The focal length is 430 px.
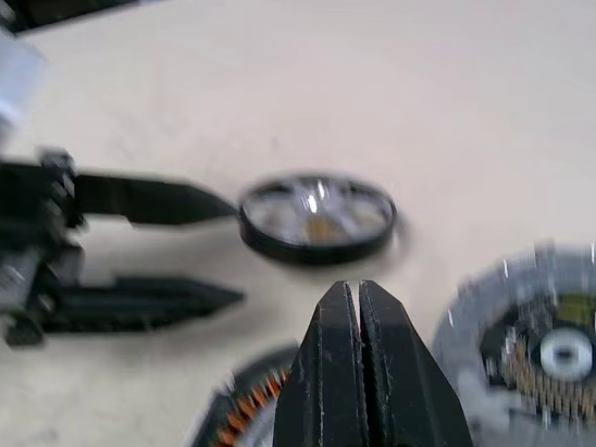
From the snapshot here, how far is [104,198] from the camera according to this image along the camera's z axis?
207 millimetres

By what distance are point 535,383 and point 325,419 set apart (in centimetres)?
10.6

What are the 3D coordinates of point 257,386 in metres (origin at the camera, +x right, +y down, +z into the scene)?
(-0.015, 0.060, 0.156)

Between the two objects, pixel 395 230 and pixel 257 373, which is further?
pixel 395 230

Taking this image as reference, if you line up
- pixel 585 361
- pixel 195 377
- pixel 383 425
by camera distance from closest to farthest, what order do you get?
pixel 383 425
pixel 585 361
pixel 195 377

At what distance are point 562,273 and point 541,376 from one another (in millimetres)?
41

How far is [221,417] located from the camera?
0.150m

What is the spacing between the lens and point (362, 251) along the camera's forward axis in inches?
8.28

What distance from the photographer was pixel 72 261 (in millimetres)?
177

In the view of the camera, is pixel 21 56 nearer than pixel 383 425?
No

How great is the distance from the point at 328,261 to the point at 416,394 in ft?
0.477

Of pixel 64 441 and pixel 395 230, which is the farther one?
pixel 395 230

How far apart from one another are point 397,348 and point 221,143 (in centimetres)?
27.1

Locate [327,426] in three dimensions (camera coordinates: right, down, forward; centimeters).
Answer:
(0.4, 2.9, 5.9)

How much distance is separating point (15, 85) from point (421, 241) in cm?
18.2

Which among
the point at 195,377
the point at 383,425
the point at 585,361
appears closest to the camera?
the point at 383,425

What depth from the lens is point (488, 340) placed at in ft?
0.493

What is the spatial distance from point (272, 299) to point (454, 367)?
3.67 inches

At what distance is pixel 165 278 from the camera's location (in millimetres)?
172

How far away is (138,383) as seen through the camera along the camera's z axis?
182mm

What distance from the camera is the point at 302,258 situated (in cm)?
20.7

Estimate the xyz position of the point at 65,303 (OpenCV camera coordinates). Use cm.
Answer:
(-8.6, 3.0, 15.9)

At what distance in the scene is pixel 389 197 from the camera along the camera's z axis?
244 mm
